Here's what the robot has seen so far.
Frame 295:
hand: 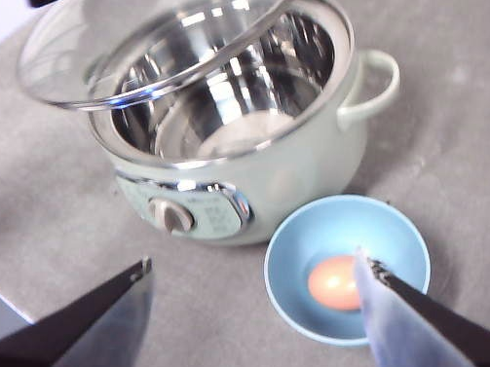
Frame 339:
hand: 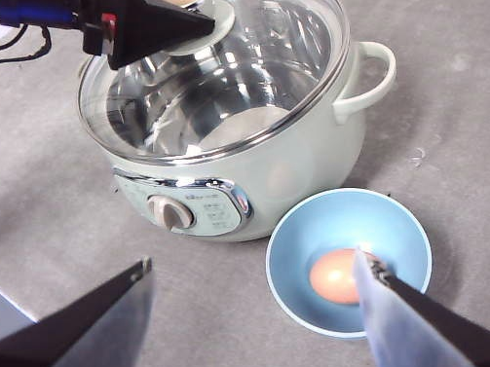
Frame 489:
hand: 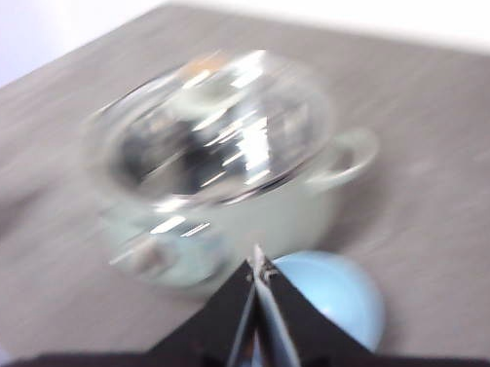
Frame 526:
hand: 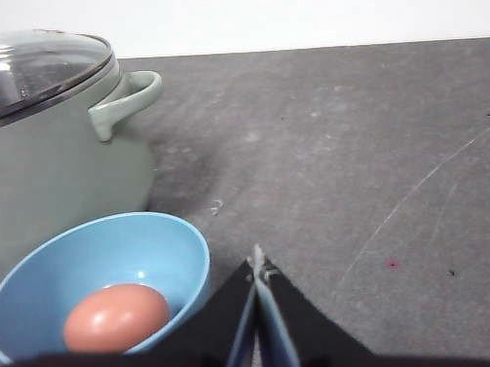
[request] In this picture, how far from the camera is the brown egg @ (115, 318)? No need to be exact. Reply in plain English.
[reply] The brown egg @ (115, 318) is at a depth of 0.25 m.
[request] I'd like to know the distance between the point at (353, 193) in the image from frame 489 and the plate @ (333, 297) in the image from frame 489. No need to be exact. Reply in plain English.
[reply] In the real scene, the point at (353, 193) in the image from frame 489 and the plate @ (333, 297) in the image from frame 489 are separated by 0.17 m, point to point.
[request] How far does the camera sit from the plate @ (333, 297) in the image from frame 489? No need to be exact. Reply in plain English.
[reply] The depth of the plate @ (333, 297) in the image from frame 489 is 0.40 m.
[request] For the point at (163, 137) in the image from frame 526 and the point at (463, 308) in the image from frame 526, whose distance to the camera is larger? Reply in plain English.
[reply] For the point at (163, 137) in the image from frame 526 versus the point at (463, 308) in the image from frame 526, the deeper object is the point at (163, 137) in the image from frame 526.
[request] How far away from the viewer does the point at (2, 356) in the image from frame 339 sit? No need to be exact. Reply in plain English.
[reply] The point at (2, 356) in the image from frame 339 lies at roughly 0.07 m from the camera.
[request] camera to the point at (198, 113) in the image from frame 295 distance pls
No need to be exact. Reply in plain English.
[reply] Measured from the camera, the point at (198, 113) in the image from frame 295 is 0.48 m away.
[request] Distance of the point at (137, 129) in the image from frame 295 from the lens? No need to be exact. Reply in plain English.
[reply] The distance between the camera and the point at (137, 129) in the image from frame 295 comes out to 0.43 m.
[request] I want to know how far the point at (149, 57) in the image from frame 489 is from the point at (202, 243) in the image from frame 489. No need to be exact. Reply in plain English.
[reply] Taking depth into account, the point at (149, 57) in the image from frame 489 and the point at (202, 243) in the image from frame 489 are 0.61 m apart.
